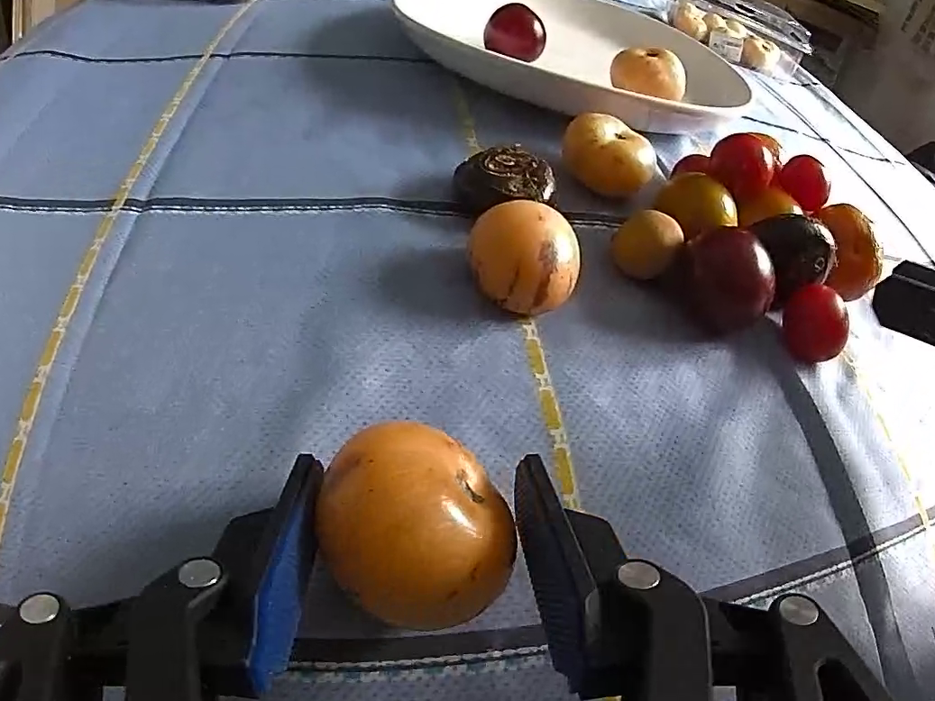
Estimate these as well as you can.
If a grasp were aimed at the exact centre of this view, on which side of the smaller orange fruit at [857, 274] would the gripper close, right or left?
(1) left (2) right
(1)
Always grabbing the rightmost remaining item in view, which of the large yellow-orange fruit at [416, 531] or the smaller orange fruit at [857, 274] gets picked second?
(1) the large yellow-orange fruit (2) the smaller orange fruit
(1)
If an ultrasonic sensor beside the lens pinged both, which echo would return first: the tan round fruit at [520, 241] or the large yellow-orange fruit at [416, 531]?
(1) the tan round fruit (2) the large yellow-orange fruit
(2)
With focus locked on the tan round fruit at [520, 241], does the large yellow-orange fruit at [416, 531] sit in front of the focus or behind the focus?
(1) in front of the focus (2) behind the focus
(1)
